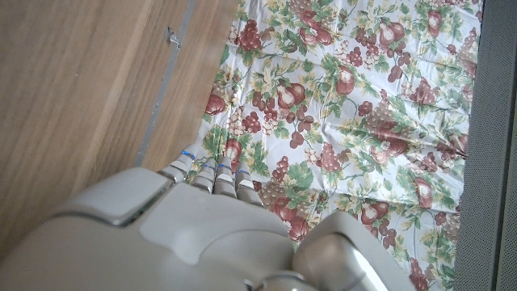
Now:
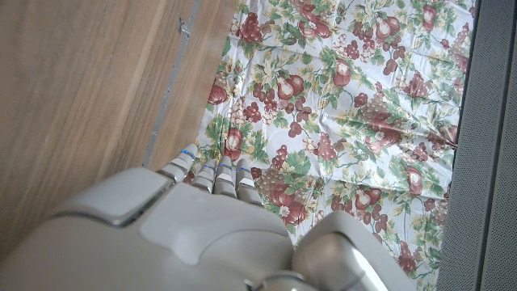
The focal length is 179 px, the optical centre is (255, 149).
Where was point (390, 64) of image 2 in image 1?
[395, 70]
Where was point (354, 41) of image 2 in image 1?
[356, 48]
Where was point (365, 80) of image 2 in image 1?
[369, 88]
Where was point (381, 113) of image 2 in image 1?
[387, 122]
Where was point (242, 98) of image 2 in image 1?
[241, 107]
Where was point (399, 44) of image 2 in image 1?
[404, 50]
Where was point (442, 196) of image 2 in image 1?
[453, 210]
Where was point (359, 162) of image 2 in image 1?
[365, 174]
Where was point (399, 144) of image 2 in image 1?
[406, 154]
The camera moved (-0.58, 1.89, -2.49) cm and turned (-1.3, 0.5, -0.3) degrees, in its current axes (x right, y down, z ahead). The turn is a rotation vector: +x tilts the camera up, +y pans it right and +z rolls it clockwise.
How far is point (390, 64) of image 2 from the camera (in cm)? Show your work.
Match in image 1: (395, 70)
Lens distortion: small, but non-square pixels can throw off triangulation
Estimated depth ≈ 59.7 cm
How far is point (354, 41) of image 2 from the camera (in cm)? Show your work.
Match in image 1: (356, 48)
Lens distortion: small, but non-square pixels can throw off triangulation
Estimated depth ≈ 59.0 cm
